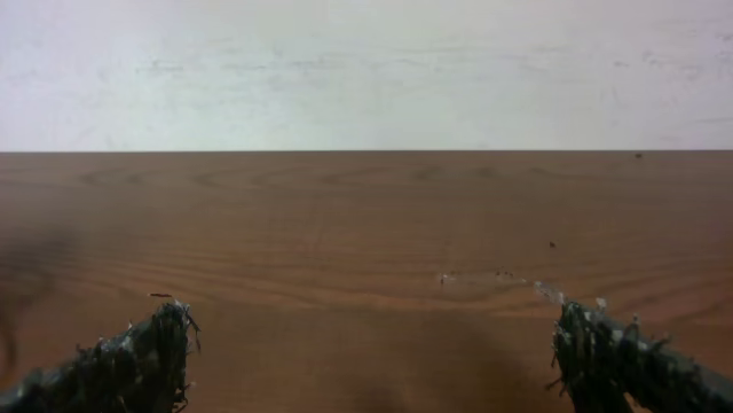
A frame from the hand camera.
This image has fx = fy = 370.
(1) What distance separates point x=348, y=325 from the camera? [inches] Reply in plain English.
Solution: It's about 11.9 in away.
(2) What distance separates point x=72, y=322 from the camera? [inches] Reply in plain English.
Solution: It's about 12.6 in away.
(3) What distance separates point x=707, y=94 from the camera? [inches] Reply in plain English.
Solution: It's about 19.4 in away.
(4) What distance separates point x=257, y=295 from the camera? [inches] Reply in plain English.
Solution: It's about 13.3 in away.
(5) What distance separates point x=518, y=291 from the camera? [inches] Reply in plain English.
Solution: It's about 12.7 in away.
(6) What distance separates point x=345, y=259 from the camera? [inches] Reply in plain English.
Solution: It's about 14.7 in away.
